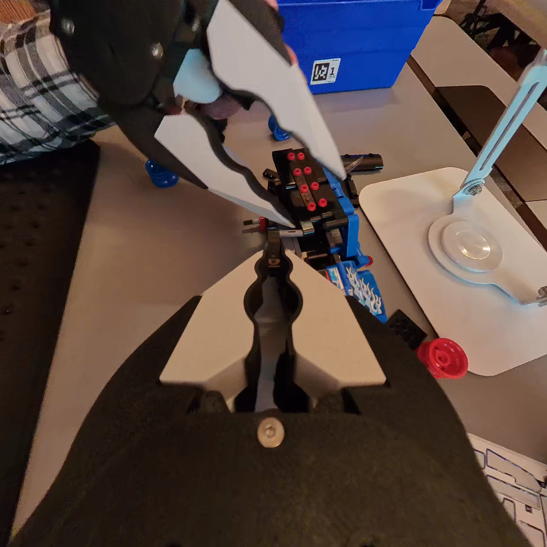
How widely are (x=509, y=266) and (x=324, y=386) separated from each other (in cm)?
29.4

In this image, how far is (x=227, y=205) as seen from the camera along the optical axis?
269mm

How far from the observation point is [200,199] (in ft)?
0.889

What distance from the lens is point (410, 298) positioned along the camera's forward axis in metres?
0.228

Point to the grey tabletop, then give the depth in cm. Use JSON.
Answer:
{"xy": [153, 266], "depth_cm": 23.2}

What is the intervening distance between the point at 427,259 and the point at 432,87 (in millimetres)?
361

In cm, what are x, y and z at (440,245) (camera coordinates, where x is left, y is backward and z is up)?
(-18.0, -24.8, 3.1)

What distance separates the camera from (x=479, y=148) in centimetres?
33.5

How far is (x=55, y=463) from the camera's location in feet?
0.534

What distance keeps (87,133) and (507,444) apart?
47.2 cm

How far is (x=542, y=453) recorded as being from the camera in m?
0.177

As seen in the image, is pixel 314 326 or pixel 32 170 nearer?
pixel 314 326

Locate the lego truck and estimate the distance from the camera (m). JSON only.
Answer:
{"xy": [318, 207], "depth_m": 0.158}

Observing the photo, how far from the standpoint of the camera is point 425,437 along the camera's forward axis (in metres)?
0.052

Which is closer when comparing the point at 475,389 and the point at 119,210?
the point at 475,389

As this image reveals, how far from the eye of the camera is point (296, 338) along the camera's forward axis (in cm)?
7.6

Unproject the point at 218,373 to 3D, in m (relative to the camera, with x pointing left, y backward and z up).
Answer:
(0.016, -0.065, -0.028)

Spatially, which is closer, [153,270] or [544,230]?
[153,270]

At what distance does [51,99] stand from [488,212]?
17.98 inches
